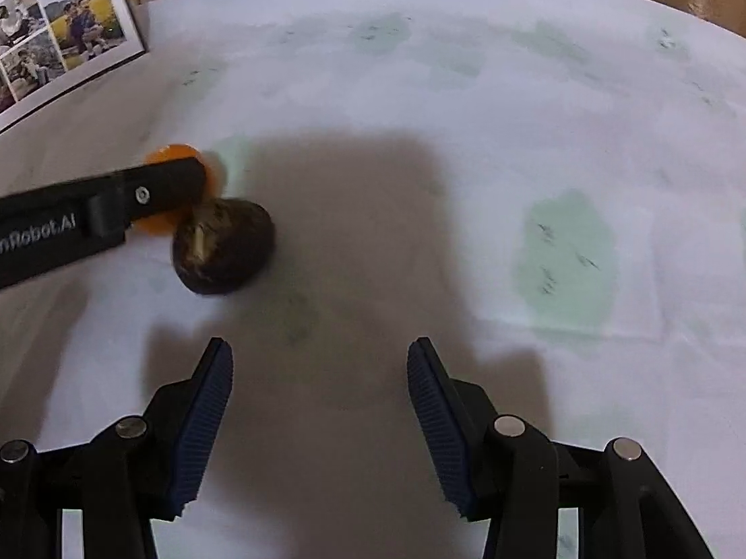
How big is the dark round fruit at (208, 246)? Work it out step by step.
Real size ≈ 3.9 cm
Opposite edges: (172, 246), (273, 246)
Size in the image = 273 - 172 = 101 px
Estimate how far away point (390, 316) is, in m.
0.137
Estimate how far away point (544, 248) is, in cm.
13.9
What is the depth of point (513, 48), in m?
0.228
